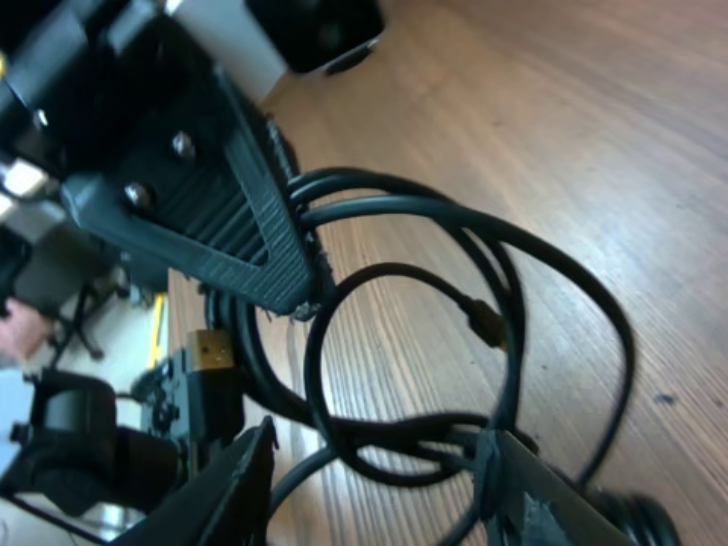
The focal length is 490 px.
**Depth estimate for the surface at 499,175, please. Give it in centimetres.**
About 44.7 cm.

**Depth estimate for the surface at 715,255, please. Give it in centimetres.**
Maybe 30.9 cm.

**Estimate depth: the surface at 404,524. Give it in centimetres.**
The surface at 404,524 sits about 33.5 cm away.

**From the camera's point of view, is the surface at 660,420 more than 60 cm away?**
no

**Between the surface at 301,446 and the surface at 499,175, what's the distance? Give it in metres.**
approx 0.297 m

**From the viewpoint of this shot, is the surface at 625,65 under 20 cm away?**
no

